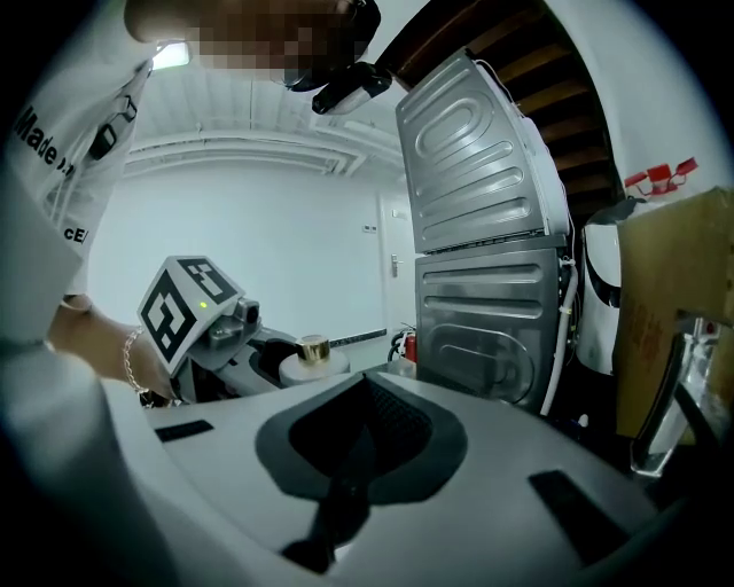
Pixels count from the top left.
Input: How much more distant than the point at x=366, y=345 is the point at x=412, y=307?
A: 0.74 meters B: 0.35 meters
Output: B
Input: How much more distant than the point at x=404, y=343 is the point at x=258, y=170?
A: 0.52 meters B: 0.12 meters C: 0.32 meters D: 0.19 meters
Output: A
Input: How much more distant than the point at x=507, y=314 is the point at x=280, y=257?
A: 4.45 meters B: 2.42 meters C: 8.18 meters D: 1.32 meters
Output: D
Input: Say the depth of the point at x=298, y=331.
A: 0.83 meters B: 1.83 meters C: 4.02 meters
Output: B
